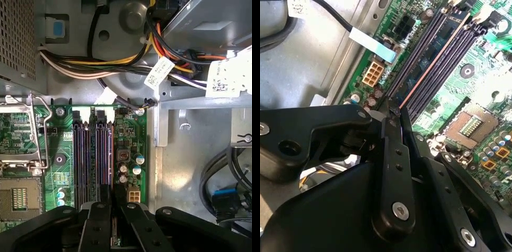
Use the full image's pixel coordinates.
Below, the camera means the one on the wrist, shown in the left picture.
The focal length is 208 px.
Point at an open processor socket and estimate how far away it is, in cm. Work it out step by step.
Pixel: (16, 197)
Edges: (19, 178), (19, 220)
Apparent size = 220 - 178 = 42 px
Real size ≈ 4.1 cm
Depth = focal length × real size / apparent size = 208 × 4.1 / 42 = 20.3 cm
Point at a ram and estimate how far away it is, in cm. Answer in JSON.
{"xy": [109, 158], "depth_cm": 17.8}
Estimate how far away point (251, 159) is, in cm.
21.1
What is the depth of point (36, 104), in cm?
18.6
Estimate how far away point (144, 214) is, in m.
0.105
